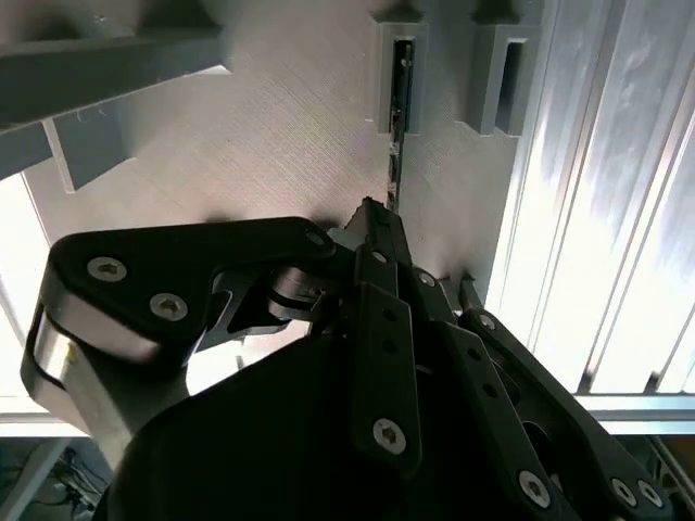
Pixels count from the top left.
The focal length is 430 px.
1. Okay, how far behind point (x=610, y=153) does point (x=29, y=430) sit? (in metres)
0.088 m
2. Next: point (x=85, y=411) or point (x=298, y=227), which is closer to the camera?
point (x=85, y=411)
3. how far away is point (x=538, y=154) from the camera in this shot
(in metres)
0.182 m
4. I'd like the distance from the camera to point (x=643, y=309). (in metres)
0.222 m
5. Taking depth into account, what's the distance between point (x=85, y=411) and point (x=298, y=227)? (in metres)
0.065 m
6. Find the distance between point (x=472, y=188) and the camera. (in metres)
0.184 m
